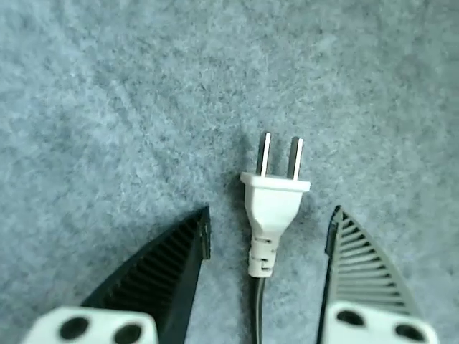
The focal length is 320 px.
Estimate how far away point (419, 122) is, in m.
0.14
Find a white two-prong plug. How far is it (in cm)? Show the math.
Position in the image: (273, 196)
Opposite edges: (245, 206), (300, 202)
Apparent size = sqrt((300 - 245)**2 + (206 - 202)**2) = 55 px
Actual size ~ 2.0 cm
Depth = focal length * actual size / apparent size = 320 * 2.0 / 55 = 11.6 cm
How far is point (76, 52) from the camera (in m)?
0.11
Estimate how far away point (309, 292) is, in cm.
13.4
